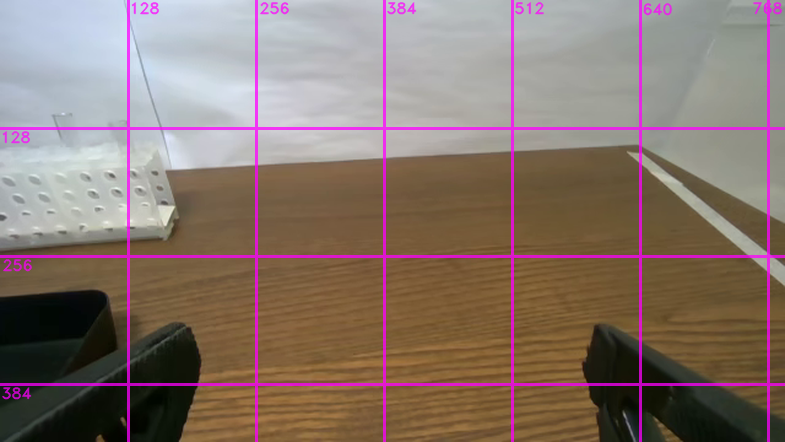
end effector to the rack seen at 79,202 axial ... 25.9 centimeters
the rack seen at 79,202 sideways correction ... left by 33.5 centimeters
